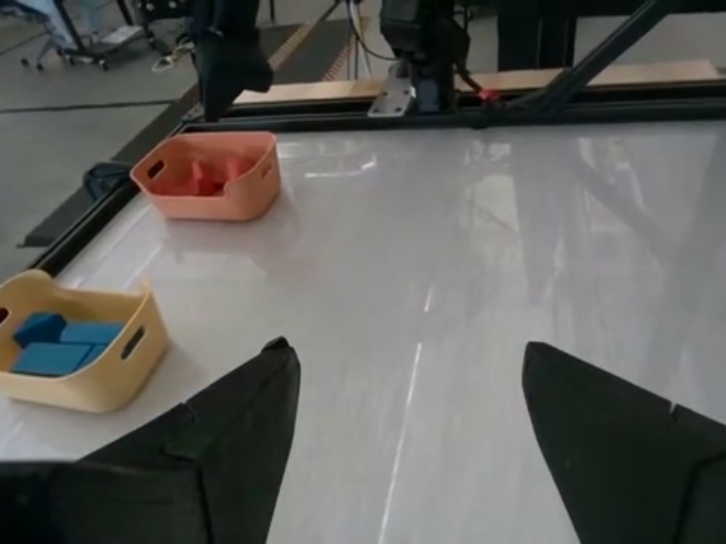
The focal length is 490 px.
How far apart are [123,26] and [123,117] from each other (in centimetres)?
159.2

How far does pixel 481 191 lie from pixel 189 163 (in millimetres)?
356

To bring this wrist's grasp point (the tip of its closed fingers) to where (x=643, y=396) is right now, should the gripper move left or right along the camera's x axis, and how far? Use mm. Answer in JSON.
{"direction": "right", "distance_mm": 34}

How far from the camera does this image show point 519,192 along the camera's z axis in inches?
19.74

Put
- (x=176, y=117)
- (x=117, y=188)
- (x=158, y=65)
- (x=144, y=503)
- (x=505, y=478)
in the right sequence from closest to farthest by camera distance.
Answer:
(x=144, y=503) → (x=505, y=478) → (x=117, y=188) → (x=176, y=117) → (x=158, y=65)

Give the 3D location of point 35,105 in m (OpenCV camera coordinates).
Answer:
(-2.295, -1.171, 3.436)

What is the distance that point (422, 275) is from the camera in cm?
43.4

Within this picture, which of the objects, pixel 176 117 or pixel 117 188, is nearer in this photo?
pixel 117 188

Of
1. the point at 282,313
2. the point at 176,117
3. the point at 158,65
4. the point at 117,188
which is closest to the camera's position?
the point at 282,313

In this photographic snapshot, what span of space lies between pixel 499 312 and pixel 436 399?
9.5cm

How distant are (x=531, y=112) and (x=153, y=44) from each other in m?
4.204

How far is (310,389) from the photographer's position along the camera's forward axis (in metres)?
0.363

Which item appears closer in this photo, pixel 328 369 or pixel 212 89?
pixel 328 369

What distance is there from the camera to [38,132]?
3.080 meters

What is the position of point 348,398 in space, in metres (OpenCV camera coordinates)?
(-0.010, 0.091, 0.352)

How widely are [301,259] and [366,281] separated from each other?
0.077 metres

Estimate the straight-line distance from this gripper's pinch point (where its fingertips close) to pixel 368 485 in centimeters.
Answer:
22.4

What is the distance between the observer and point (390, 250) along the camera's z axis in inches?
18.44

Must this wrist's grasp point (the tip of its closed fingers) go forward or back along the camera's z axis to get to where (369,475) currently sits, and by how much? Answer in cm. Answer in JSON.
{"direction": "forward", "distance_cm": 19.8}

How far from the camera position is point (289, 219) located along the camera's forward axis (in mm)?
533

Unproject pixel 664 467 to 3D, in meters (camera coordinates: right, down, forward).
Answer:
(0.039, 0.026, 0.062)

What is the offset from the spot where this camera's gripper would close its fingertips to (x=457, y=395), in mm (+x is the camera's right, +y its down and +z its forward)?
(54, 66, 230)

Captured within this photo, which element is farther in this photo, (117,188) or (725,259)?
(117,188)

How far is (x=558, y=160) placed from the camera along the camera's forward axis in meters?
0.534

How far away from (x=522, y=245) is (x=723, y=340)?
16.8cm

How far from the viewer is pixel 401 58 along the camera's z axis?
0.603m

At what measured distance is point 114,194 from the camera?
2.018ft
